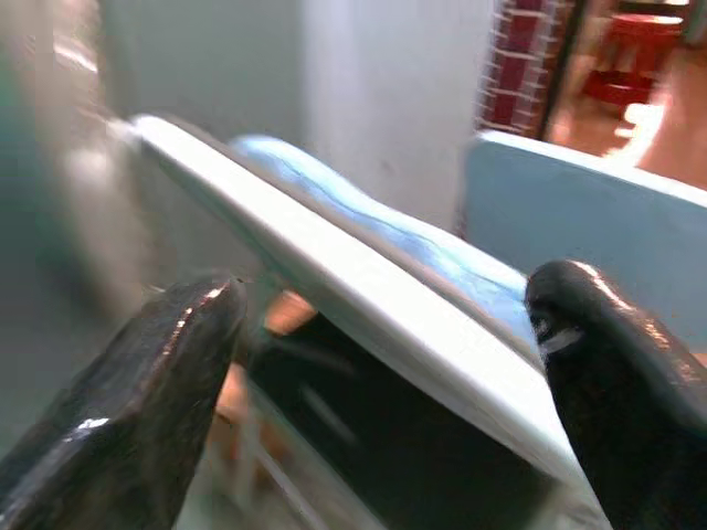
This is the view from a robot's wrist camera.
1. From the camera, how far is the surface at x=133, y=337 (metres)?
About 0.068 metres.
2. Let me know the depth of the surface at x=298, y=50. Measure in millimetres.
825 millimetres from the camera.
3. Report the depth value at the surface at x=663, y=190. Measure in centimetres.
Approximately 46.9 centimetres.
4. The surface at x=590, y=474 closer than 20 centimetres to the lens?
Yes.
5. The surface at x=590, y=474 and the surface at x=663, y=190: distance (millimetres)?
Just about 499 millimetres.
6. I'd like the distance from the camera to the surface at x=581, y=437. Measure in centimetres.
Maybe 8.1 centimetres.
